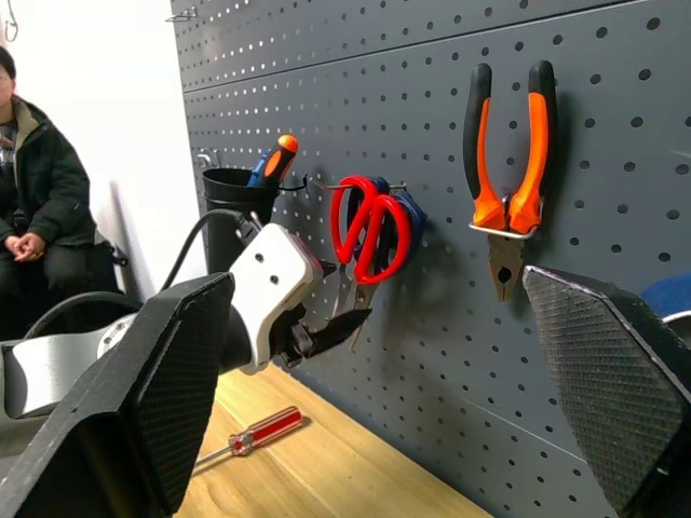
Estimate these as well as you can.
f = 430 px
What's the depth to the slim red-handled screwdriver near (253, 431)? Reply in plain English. The depth is 46.9 cm.
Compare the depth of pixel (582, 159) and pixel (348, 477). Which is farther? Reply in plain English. pixel (348, 477)
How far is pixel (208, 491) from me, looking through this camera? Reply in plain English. Close to 41.1 cm.
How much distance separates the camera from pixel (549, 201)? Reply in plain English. Roughly 27.6 cm.
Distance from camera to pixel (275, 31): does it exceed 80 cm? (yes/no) no
